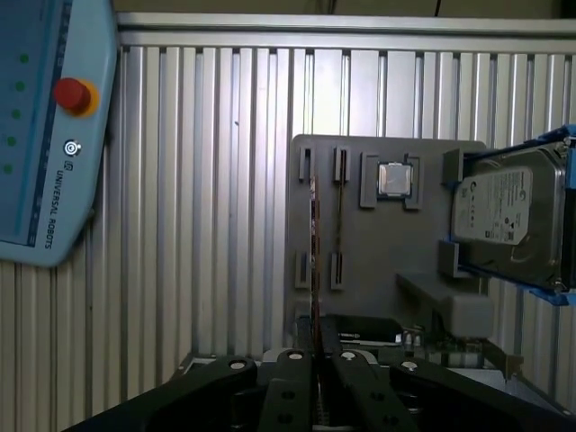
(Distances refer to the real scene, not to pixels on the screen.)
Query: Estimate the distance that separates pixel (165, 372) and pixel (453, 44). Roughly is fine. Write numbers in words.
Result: four hundred seventy-two millimetres
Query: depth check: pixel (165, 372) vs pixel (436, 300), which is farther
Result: pixel (165, 372)
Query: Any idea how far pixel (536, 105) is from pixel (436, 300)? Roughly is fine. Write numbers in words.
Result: two hundred fifty-nine millimetres
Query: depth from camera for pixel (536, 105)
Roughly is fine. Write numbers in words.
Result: three hundred seventy-six millimetres
